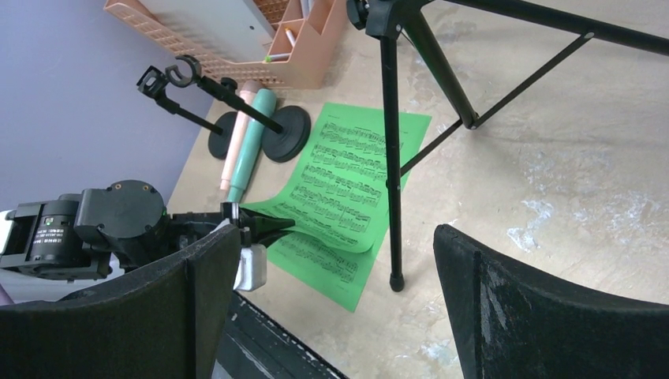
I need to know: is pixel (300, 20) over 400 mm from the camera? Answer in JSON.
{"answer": true}

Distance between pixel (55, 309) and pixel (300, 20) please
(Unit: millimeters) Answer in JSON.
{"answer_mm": 622}

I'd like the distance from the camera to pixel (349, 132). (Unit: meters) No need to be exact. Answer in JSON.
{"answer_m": 0.57}

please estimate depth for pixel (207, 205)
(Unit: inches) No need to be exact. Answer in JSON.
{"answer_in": 29}

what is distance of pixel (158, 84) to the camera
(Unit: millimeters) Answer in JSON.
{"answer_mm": 605}

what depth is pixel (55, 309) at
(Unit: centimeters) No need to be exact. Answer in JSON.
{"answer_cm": 5}

